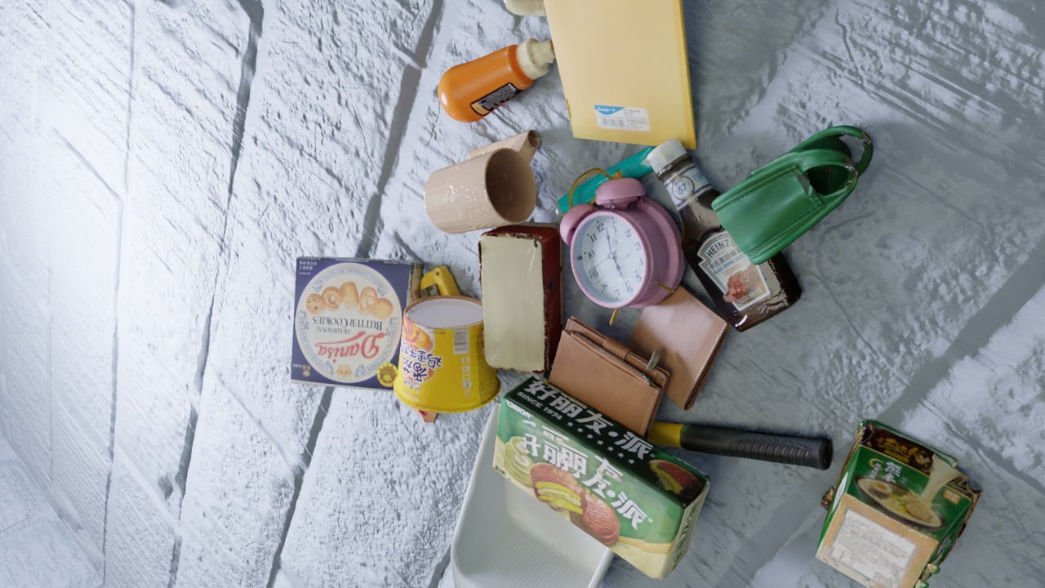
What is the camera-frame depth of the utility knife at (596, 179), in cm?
81.1
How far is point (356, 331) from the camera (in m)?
1.022
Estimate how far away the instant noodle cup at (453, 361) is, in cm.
94.7
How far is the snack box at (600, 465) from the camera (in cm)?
82.8
